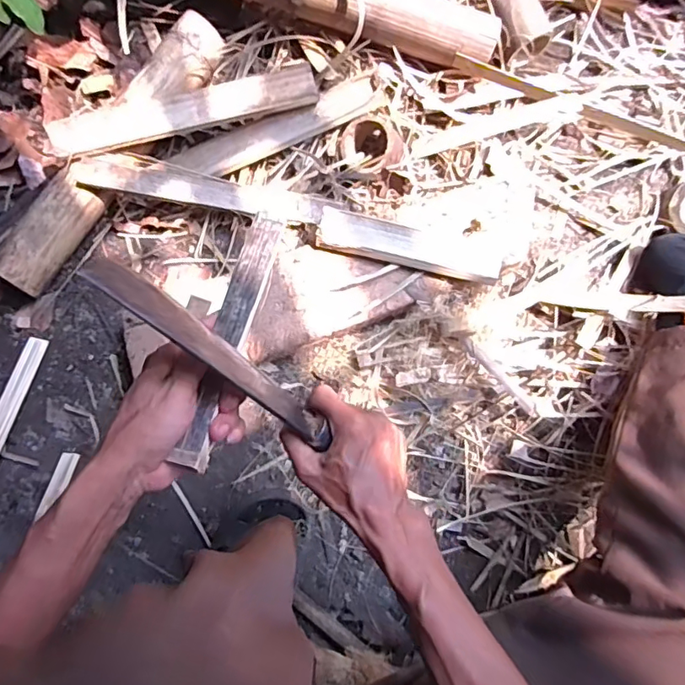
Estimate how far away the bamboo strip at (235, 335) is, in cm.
42.7
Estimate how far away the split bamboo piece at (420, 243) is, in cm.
65.7
